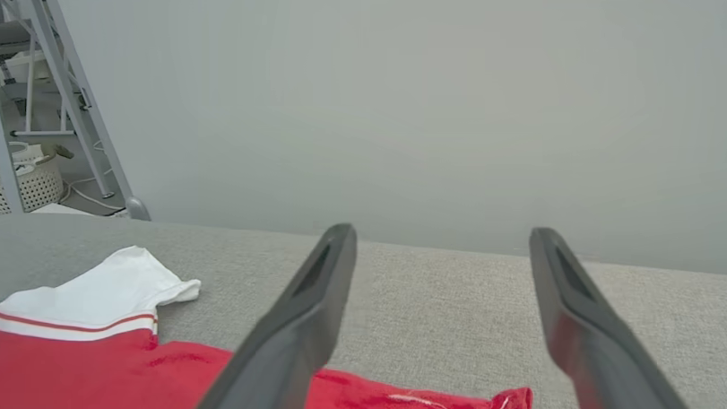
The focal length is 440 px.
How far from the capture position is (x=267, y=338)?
7.9 centimetres

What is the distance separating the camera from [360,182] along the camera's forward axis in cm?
67.4

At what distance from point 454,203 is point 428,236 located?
7.6cm

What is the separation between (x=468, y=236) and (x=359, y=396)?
40.5 cm

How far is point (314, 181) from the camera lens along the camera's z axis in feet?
2.34

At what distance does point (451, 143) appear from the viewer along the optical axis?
0.58 m

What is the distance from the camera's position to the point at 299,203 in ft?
2.45

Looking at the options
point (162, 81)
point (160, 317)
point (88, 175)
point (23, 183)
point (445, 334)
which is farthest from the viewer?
point (88, 175)

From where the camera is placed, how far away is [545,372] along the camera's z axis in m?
0.28

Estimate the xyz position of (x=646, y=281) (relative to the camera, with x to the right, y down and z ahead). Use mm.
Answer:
(251, 69, 361)

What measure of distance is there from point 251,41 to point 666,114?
542 millimetres

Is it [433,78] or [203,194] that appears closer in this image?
[433,78]

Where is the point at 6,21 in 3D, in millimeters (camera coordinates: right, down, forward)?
(-1824, -943, 2434)

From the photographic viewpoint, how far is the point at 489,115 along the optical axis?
54.0cm

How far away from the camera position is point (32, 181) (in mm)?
1478

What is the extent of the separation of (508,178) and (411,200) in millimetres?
150

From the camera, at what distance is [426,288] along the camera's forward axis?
37.8cm

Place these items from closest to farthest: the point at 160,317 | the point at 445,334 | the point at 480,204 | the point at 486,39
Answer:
the point at 445,334, the point at 160,317, the point at 486,39, the point at 480,204

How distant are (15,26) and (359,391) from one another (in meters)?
2.91

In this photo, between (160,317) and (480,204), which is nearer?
(160,317)

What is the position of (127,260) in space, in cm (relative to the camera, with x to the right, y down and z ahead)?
(-21.7, 5.2, 44.0)

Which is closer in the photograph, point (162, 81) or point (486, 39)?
point (486, 39)

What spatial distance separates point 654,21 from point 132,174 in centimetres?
88.4
